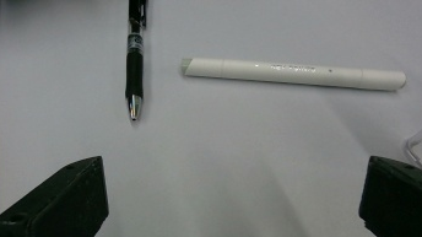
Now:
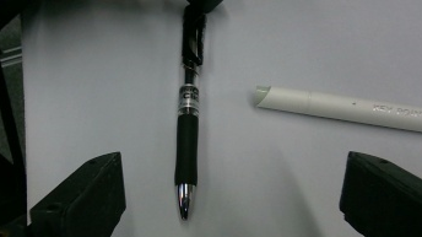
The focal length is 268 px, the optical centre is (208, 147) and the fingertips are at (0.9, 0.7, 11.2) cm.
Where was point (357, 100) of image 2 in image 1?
[259, 62]
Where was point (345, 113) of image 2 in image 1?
[251, 74]
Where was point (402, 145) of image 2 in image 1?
[298, 96]
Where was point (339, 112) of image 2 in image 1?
[246, 73]
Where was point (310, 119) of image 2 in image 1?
[226, 82]
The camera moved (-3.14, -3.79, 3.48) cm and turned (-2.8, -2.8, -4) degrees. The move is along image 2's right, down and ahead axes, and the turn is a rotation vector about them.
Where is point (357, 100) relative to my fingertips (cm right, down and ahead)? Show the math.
In image 1: (259, 62)
Lens distortion: small
Without the rotation = (259, 62) rotated by (2.8, 2.8, 4) degrees = (280, 51)
Disparity in x = 280 - 357 = -77 px
Pixels from centre = 280 - 208 = 72 px
Depth = (focal length * move right - pixels from centre * move ahead) / disparity = (268 * (-3.14) - 72 * 3.48) / (-77) = (-841.52 - 250.56) / (-77) = -1092.08 / (-77) = 14.2 cm
Right of the camera = (x - centre x) * depth / focal length = (357 - 208) * 14.2 / 268 = 7.9 cm
Down from the camera = (y - centre y) * depth / focal length = (100 - 147) * 14.2 / 268 = -2.5 cm
From the fingertips = (right, down, depth) - fingertips = (7.9, -2.5, 14.2) - (0.9, 0.7, 11.2) = (7.0, -3.2, 3.0) cm
Between the fingers? no
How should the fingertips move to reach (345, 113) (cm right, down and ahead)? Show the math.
In image 1: (251, 74)
Lens distortion: small
Without the rotation = (251, 74) rotated by (2.8, 2.8, 4) degrees = (271, 63)
Disparity in x = 271 - 345 = -74 px
Pixels from centre = 271 - 208 = 63 px
Depth = (focal length * move right - pixels from centre * move ahead) / disparity = (268 * (-3.14) - 63 * 3.48) / (-74) = (-841.52 - 219.24) / (-74) = -1060.76 / (-74) = 14.3 cm
Right of the camera = (x - centre x) * depth / focal length = (345 - 208) * 14.3 / 268 = 7.3 cm
Down from the camera = (y - centre y) * depth / focal length = (113 - 147) * 14.3 / 268 = -1.8 cm
From the fingertips = (right, down, depth) - fingertips = (7.3, -1.8, 14.3) - (0.9, 0.7, 11.2) = (6.4, -2.5, 3.1) cm
Between the fingers? no
